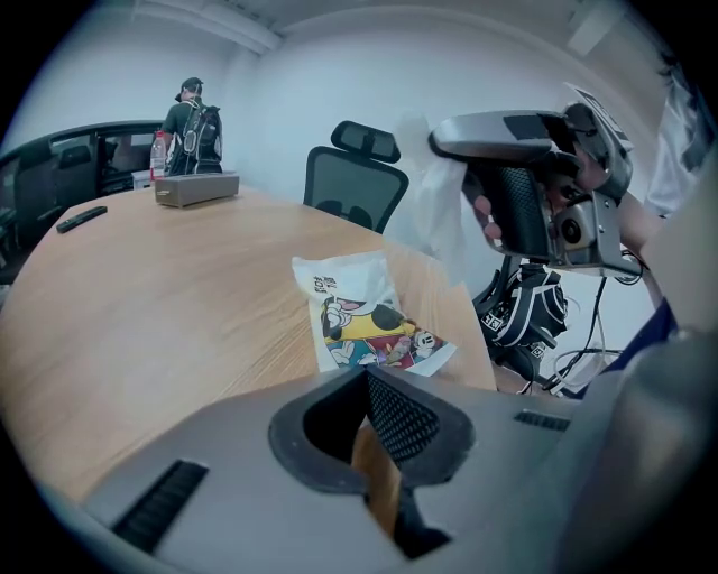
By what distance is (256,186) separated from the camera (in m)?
1.475

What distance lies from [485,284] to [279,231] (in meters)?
1.391

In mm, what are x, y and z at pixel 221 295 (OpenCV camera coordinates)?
(-135, 11, 136)

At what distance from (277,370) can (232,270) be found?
0.137m

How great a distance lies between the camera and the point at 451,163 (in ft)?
0.298

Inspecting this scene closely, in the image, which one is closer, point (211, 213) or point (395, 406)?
point (395, 406)

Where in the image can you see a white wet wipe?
(443,213)

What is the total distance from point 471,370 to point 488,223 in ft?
0.489

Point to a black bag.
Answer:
(527, 314)

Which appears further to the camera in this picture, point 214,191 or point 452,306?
point 214,191

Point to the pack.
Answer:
(365, 318)

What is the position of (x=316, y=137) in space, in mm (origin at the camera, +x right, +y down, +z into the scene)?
(-371, -1232, 1128)

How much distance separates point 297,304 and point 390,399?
124 millimetres

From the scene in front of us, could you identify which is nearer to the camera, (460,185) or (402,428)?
(402,428)

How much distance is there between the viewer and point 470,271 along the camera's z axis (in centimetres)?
114.9

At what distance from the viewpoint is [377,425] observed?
0.272ft

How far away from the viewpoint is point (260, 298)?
0.499ft

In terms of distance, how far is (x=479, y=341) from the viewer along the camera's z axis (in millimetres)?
202

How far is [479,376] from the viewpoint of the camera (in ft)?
0.487

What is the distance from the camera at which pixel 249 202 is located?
43.1 centimetres
